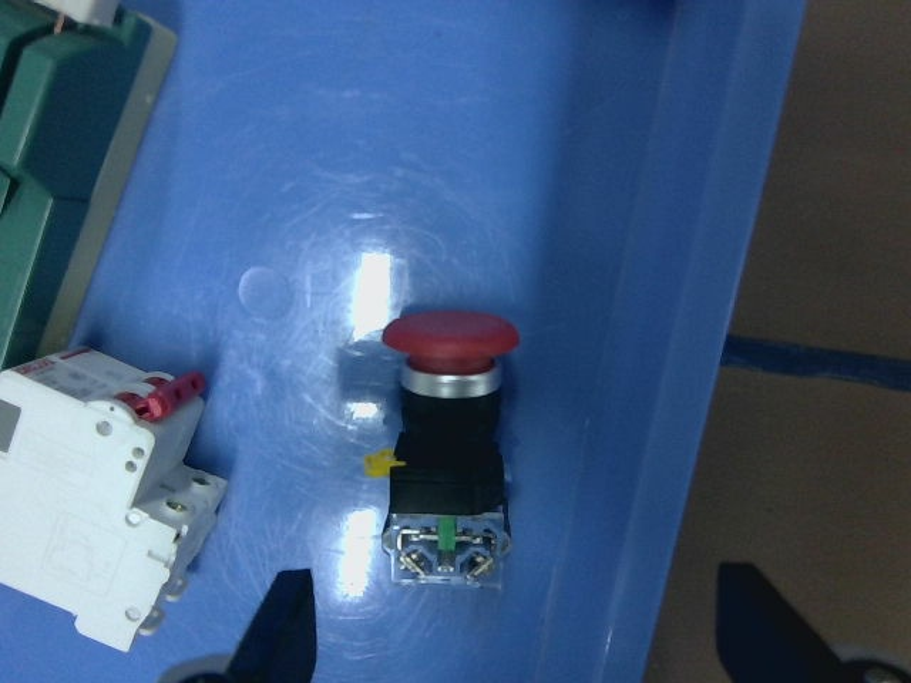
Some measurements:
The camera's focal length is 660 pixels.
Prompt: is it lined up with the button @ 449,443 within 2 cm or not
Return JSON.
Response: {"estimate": false}

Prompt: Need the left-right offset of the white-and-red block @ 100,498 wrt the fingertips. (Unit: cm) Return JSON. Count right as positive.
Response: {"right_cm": -10.6}

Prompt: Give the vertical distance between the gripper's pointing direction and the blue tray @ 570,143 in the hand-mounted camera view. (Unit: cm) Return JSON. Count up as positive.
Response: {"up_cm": 11.1}

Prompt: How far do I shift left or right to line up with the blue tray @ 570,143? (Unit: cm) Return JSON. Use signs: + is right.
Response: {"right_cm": 1.9}

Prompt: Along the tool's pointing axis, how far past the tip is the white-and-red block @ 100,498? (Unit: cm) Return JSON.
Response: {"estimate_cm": 1.3}

